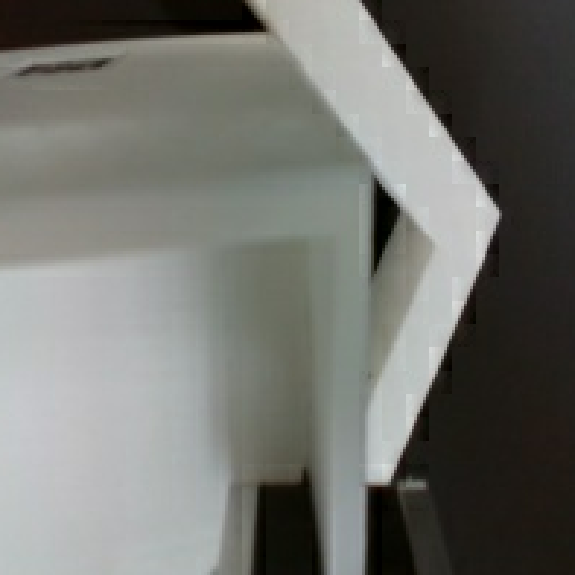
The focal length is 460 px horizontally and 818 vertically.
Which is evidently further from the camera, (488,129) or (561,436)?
(561,436)

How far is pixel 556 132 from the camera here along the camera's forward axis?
0.675 ft

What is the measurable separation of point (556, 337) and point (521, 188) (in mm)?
52

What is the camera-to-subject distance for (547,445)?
0.240 m

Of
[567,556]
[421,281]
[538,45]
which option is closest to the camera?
[421,281]

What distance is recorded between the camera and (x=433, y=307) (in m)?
0.174

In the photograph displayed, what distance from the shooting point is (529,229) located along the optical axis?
0.212 meters

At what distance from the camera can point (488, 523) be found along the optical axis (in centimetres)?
24.0

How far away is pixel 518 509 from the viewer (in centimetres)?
24.3

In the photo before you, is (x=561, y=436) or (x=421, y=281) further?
(x=561, y=436)

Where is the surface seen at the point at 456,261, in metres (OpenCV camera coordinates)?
(0.064, -0.006, 0.173)

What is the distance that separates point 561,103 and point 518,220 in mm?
34

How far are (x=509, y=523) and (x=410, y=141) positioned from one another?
14.9 cm

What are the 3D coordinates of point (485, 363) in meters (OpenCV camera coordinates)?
(0.095, 0.020, 0.221)

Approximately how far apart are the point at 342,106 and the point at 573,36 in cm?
12.0

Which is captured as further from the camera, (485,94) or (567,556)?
(567,556)

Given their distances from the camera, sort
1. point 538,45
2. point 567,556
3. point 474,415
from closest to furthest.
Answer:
point 538,45
point 474,415
point 567,556

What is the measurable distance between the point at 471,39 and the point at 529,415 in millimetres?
114

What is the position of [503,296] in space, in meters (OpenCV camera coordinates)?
(0.101, 0.002, 0.216)

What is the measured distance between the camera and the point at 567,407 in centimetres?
23.8

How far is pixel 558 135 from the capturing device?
0.207 meters

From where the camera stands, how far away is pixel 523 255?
214mm

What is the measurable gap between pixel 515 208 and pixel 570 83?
3.9 cm
